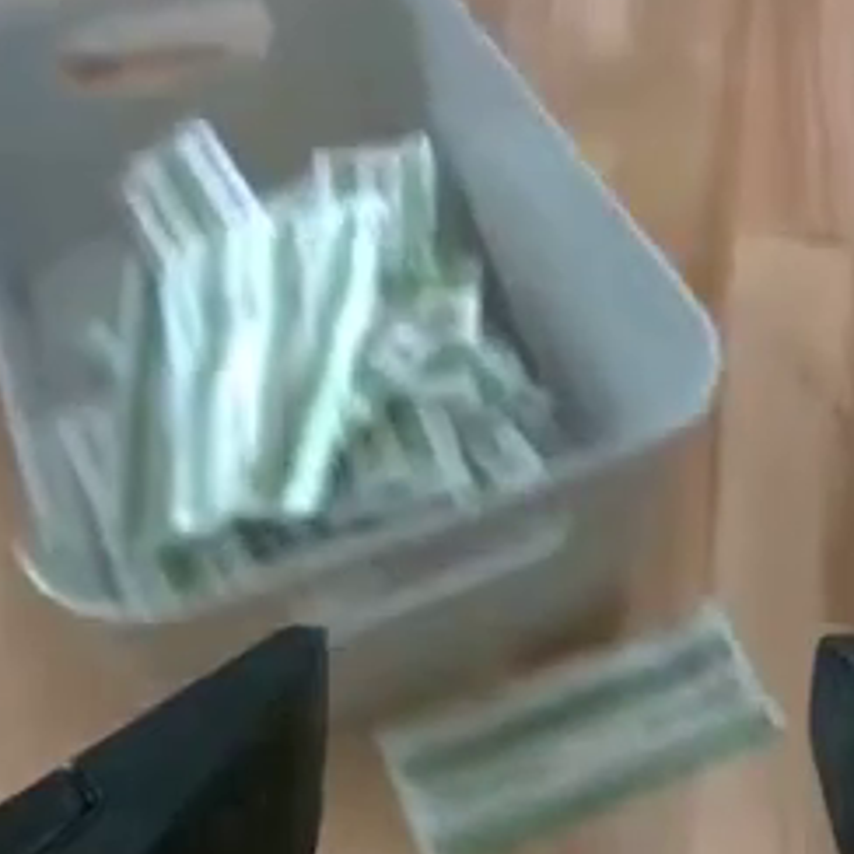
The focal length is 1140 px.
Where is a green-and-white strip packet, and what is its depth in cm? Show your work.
Position in the image: (526, 761)
Edges: (407, 809), (752, 674)
Apparent span = √((752 − 407)² + (809 − 674)²) = 370 px
Physical span ≈ 8.5 cm
Distance from the camera = focal length × physical span / apparent span = 1140 × 8.5 / 370 = 26.2 cm
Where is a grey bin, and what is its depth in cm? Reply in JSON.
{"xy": [341, 40], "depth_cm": 32.8}
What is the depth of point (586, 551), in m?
0.24
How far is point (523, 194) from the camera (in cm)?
28.9
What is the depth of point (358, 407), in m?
0.26
